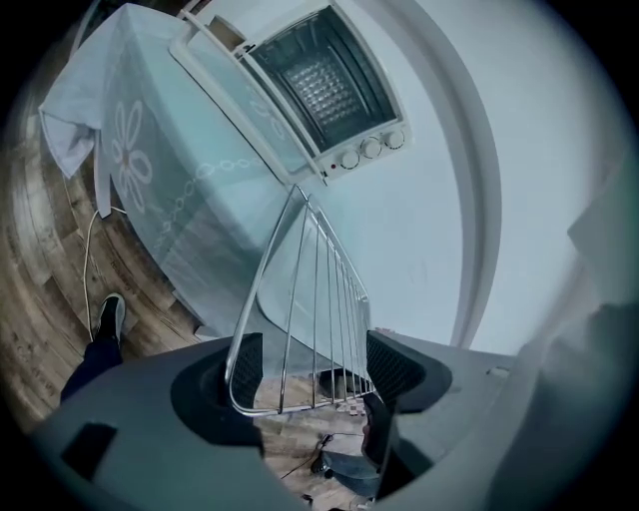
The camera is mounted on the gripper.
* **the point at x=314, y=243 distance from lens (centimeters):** 23.5
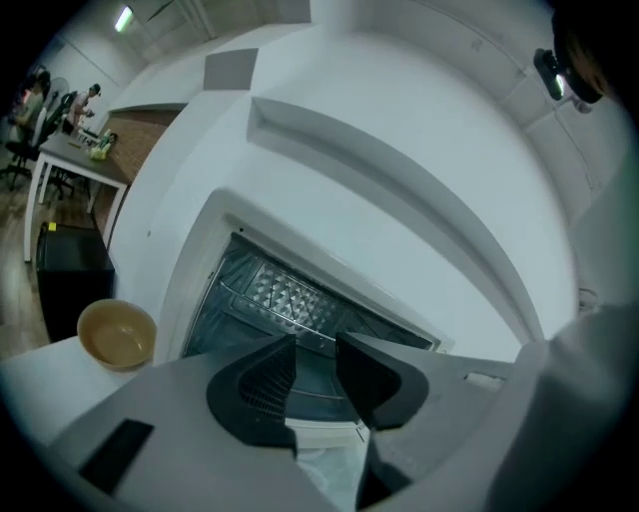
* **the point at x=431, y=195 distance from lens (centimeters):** 48.9
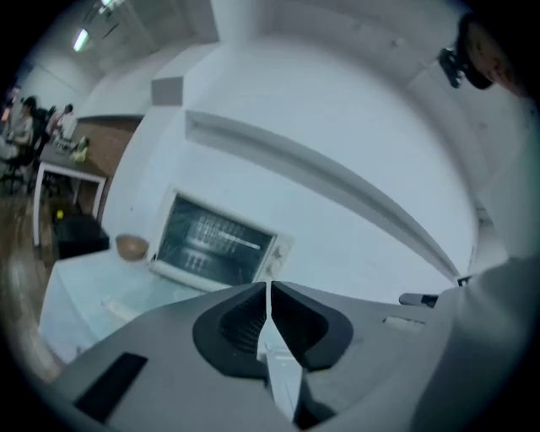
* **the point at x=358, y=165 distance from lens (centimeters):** 61.5
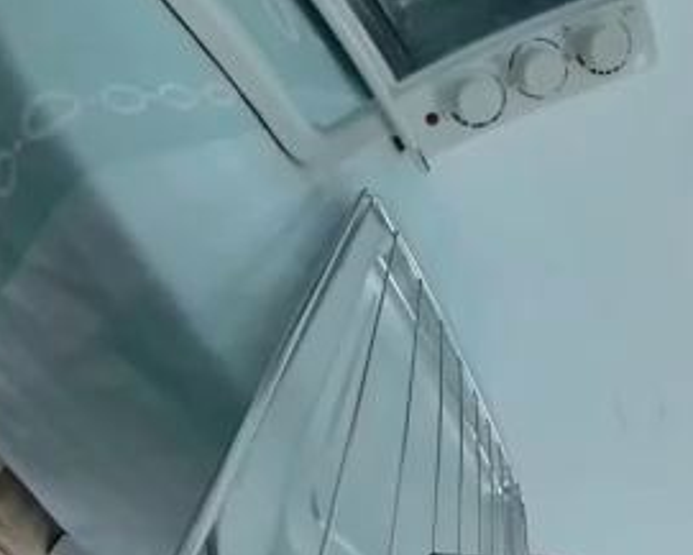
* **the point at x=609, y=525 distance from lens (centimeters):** 86.5
